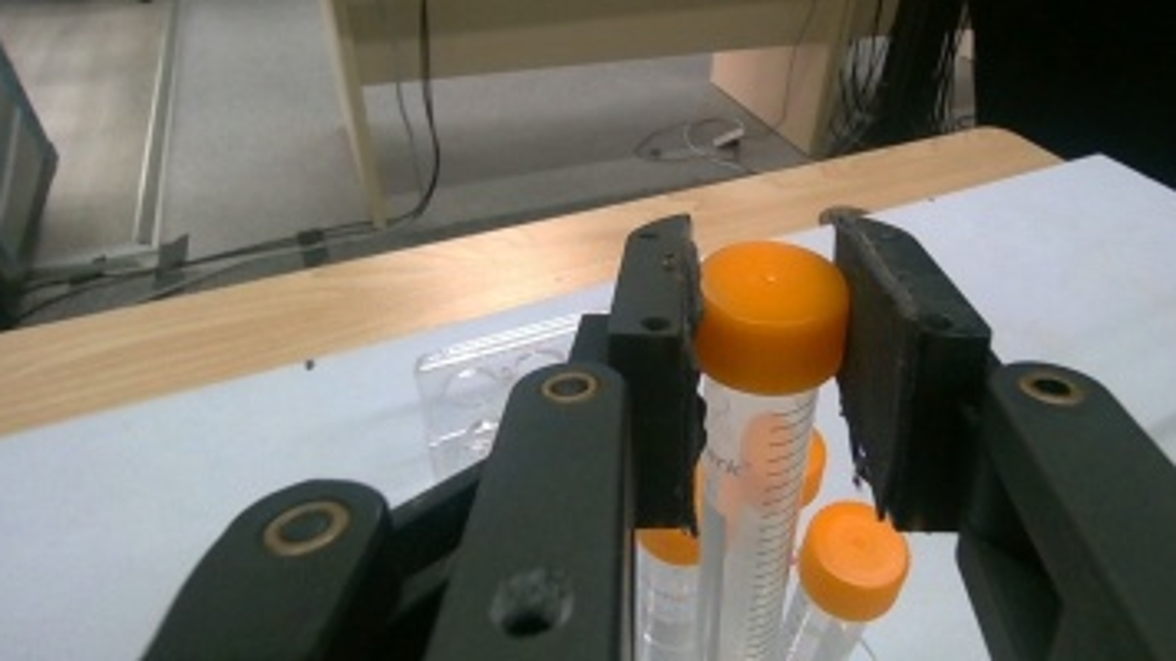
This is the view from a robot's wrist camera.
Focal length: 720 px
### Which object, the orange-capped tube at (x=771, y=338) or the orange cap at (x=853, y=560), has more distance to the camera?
orange cap

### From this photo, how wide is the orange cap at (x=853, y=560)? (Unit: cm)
2.1

